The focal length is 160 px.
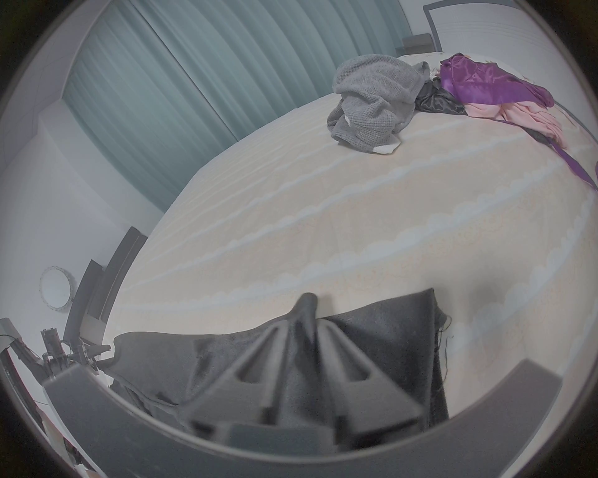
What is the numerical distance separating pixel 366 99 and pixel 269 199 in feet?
0.645

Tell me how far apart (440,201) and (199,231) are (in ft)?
1.268

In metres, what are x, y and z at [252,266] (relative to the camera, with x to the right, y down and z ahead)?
(-0.050, 0.030, 0.170)

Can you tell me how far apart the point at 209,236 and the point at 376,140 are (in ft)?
0.979

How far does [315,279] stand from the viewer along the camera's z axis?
127 millimetres

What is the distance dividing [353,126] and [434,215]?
0.155 metres

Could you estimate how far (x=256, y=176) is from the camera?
330 millimetres

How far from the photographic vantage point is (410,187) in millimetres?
133

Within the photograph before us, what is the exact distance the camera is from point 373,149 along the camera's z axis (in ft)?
0.601

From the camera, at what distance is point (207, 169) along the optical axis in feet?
2.815

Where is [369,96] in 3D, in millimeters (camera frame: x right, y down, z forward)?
(90, -183, 154)

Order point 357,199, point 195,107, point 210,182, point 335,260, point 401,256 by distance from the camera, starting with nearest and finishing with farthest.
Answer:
point 401,256 < point 335,260 < point 357,199 < point 210,182 < point 195,107

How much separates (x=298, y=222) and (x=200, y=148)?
167.1 cm

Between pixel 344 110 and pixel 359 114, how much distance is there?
0.035 meters

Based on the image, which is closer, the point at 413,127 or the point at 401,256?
the point at 401,256

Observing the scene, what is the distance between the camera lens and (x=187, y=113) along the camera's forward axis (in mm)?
1006

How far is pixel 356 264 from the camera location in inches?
4.65

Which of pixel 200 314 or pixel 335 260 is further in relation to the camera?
pixel 200 314

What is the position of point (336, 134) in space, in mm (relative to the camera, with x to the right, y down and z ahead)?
(57, -155, 212)

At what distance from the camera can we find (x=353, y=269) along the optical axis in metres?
0.117

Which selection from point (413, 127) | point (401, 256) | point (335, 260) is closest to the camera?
point (401, 256)

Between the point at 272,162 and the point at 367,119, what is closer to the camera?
the point at 367,119

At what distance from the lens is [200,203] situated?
1.432 ft
